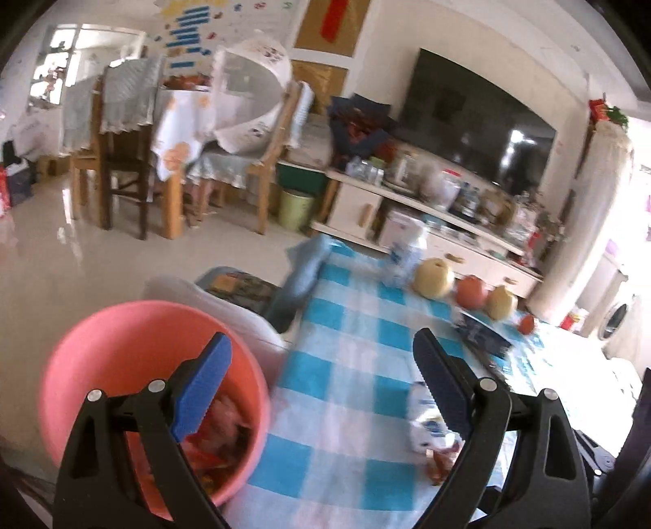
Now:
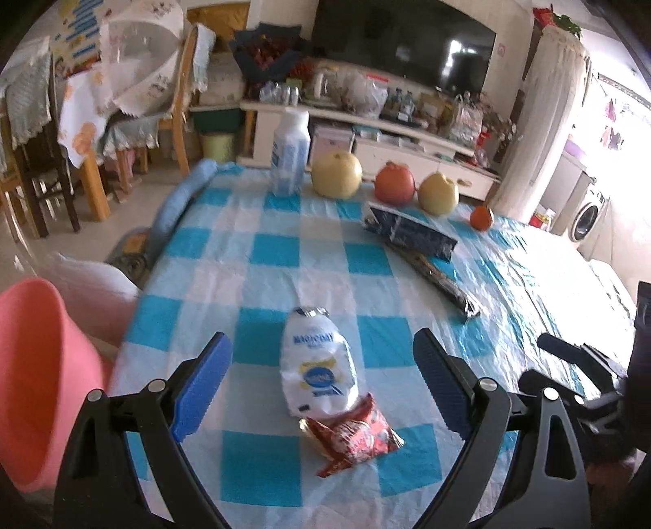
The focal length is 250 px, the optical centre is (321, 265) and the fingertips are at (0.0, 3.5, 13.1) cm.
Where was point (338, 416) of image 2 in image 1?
[445, 449]
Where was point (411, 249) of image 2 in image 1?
[481, 347]
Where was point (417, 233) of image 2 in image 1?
[488, 337]
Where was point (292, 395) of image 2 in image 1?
[418, 436]
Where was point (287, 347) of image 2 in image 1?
[414, 406]
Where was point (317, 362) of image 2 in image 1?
[431, 417]
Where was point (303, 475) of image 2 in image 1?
[416, 489]
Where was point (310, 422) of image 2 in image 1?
[433, 451]
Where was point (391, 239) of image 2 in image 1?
[469, 338]
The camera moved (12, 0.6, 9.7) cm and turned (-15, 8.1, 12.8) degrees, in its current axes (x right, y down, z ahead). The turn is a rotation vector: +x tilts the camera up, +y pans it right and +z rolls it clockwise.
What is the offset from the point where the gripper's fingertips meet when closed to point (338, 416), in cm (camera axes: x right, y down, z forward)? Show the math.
Match in image 1: (445, 449)
Lens distortion: too large to triangulate
Estimated depth ≈ 14.5 cm
Right of the camera ≈ 1.1 cm
Down from the camera ≈ 10.0 cm
From the fingertips = (right, down, depth) - fingertips = (1.1, 10.0, 14.5) - (0.0, 3.5, 13.1) = (1.1, 6.5, 1.4) cm
Is that point where the fingertips would close? no
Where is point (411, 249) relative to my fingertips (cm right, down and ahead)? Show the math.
Match in image 1: (481, 347)
Lens distortion: too large to triangulate
Estimated depth ≈ 31.2 cm
Right of the camera ≈ 11.8 cm
Down from the camera ≈ -2.1 cm
From the fingertips = (right, down, depth) - fingertips = (11.8, -2.1, 31.2) - (0.0, 3.5, 13.1) = (11.8, -5.6, 18.1) cm
Is that point where the fingertips would close? no
